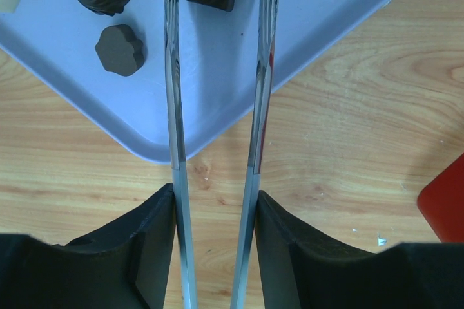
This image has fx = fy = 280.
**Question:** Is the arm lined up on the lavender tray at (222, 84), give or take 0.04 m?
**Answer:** yes

